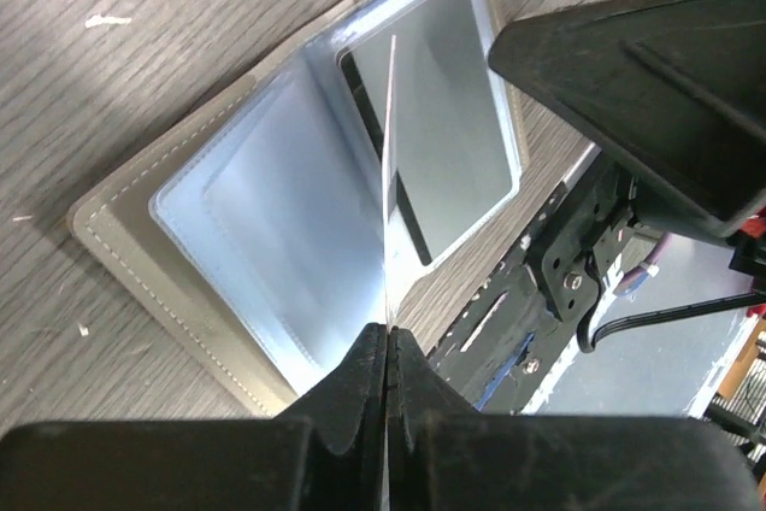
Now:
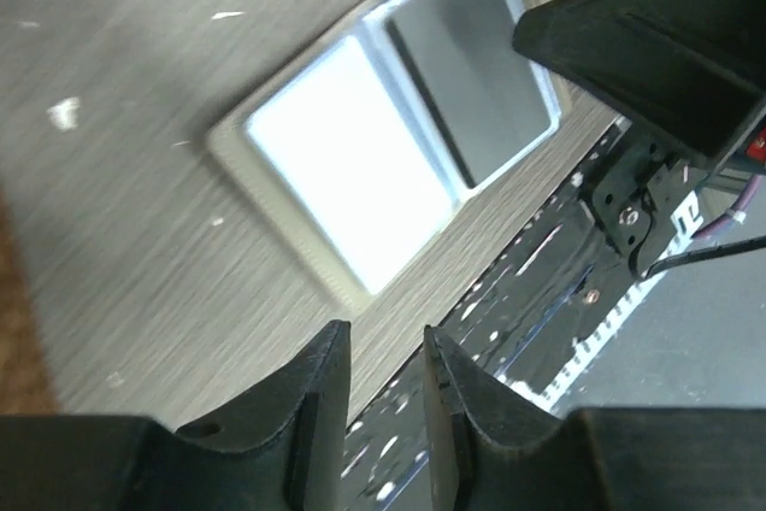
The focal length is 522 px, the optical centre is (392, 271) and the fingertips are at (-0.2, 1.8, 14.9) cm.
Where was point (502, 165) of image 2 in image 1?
[460, 237]
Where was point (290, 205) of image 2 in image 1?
[204, 301]
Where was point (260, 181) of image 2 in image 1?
[153, 271]
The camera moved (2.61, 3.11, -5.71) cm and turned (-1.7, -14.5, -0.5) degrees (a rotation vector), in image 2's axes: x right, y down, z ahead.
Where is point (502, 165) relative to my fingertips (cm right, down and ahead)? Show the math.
Match in image 1: (460, 237)
Lens distortion: small
With the camera's turn undone = (460, 237) rotated by (1.7, 14.5, 0.5) degrees = (603, 220)
Shift in x = 603 − 502 = 101 px
Pixels from centre = 603 − 392 = 211 px
Depth = (focal length × move right − pixels from centre × move ahead) ÷ shift = (522 × 2.61 − 211 × (-5.71)) ÷ 101 = (1362.42 − (-1204.81)) ÷ 101 = 2567.23 ÷ 101 = 25.4 cm
Right of the camera = (x − centre x) × depth ÷ focal length = (502 − 392) × 25.4 ÷ 522 = 5.4 cm
Down from the camera = (y − centre y) × depth ÷ focal length = (165 − 271) × 25.4 ÷ 522 = -5.2 cm
From the fingertips = (right, down, depth) − fingertips = (5.4, -5.2, 25.4) − (-0.2, 1.8, 14.9) = (5.6, -7.0, 10.5) cm
If I closed now, would that point be between the fingertips? no
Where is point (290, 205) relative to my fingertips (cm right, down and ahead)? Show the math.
Match in image 1: (204, 301)
Lens distortion: small
With the camera's turn undone = (204, 301) rotated by (1.7, 14.5, 0.5) degrees = (343, 283)
Shift in y = 283 − 205 = 78 px
Pixels from centre = 283 − 271 = 12 px
Depth = (focal length × move down − pixels from centre × move ahead) ÷ shift = (522 × 3.11 − 12 × (-5.71)) ÷ 78 = (1623.42 − (-68.52)) ÷ 78 = 1691.94 ÷ 78 = 21.7 cm
Right of the camera = (x − centre x) × depth ÷ focal length = (290 − 392) × 21.7 ÷ 522 = -4.2 cm
Down from the camera = (y − centre y) × depth ÷ focal length = (205 − 271) × 21.7 ÷ 522 = -2.7 cm
From the fingertips = (right, down, depth) − fingertips = (-4.2, -2.7, 21.7) − (-0.2, 1.8, 14.9) = (-4.0, -4.5, 6.8) cm
If I closed now, would that point be between the fingertips? no
